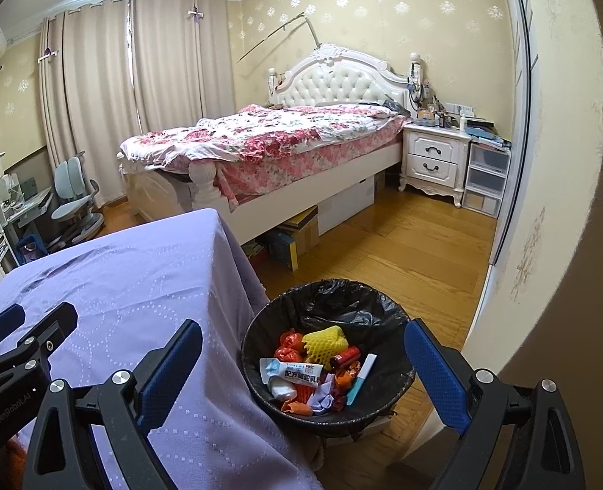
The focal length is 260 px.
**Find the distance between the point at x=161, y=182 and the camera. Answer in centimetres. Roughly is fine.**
The depth is 112 cm.

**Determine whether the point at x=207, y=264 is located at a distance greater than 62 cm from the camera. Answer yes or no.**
No.

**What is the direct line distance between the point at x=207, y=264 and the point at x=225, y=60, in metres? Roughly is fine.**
Best guess: 3.55 m.

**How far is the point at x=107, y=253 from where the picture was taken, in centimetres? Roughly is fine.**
Roughly 40 cm from the viewpoint.

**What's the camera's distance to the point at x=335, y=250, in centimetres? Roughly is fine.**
It's roughly 137 cm from the lens.

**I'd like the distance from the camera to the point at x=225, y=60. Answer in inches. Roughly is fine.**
107 in from the camera.

